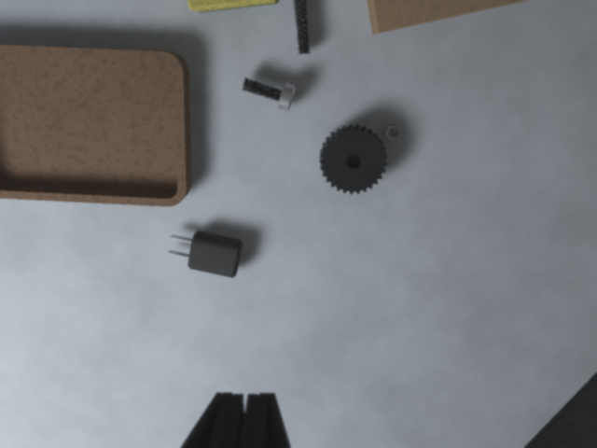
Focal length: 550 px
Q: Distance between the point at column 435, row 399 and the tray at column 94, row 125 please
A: around 34.1 centimeters
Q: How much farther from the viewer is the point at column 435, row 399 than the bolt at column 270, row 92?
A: around 8.3 centimeters
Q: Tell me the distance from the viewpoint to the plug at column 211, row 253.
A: around 40.4 centimeters
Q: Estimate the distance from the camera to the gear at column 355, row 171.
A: around 38.1 centimeters
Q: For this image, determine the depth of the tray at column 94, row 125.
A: around 39.4 centimeters
